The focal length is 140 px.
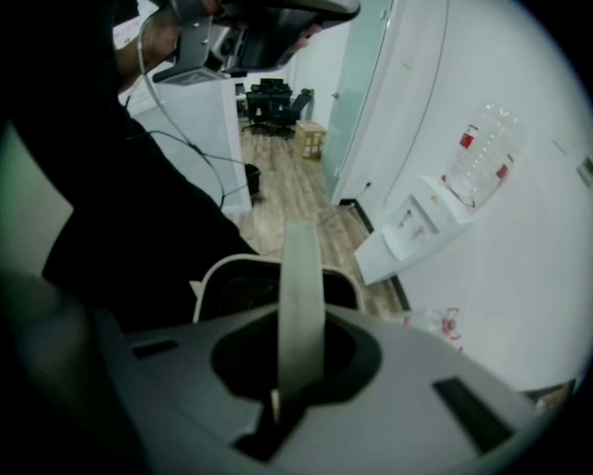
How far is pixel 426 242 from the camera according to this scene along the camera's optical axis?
0.52 m

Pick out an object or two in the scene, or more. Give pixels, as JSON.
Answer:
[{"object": "handle", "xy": [302, 269]}]

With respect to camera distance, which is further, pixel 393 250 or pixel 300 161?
pixel 300 161

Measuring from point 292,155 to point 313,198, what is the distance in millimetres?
1160

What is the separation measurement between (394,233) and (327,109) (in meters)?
2.23

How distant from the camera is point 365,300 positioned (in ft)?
3.18

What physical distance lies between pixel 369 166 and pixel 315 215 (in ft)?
2.34

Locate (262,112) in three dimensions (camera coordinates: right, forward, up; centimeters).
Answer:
(-75.9, 240.6, 265.6)

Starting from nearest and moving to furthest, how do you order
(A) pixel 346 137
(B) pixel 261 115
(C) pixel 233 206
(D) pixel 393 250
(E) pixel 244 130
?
(D) pixel 393 250, (A) pixel 346 137, (C) pixel 233 206, (B) pixel 261 115, (E) pixel 244 130

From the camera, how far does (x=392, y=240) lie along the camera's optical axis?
727mm

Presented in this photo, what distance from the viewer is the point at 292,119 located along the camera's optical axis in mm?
2557

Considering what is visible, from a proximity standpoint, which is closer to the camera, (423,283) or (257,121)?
(423,283)

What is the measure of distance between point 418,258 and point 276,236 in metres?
1.09

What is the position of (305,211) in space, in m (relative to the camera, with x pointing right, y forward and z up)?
(0.079, 1.442, 0.245)

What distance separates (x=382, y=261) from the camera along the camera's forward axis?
82.8 centimetres

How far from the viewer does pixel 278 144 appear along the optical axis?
8.095ft

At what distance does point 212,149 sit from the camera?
0.84 metres

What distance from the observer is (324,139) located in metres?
1.95
